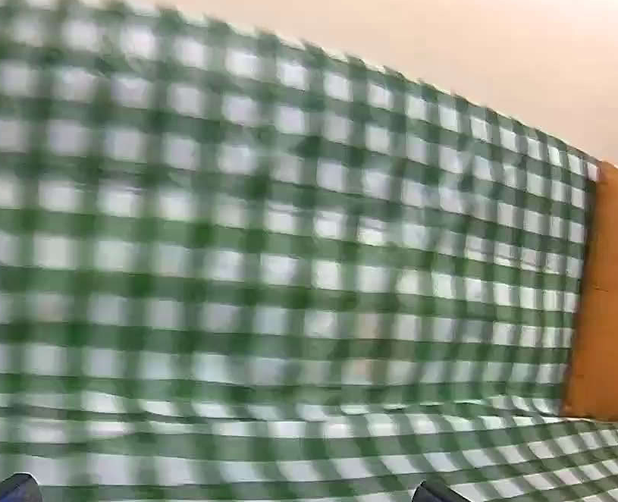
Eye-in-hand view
Given 34 centimeters, is point (x=493, y=314) nearer the camera than that? (yes/no) No.
closer to camera: point (x=84, y=422) or point (x=321, y=154)? point (x=84, y=422)
Of point (x=23, y=170) and point (x=387, y=214), which one is farther from the camera? point (x=387, y=214)
How far into the scene is point (x=431, y=362), counting from the camera (centimeters)? Round it. Leave out the unit. 79
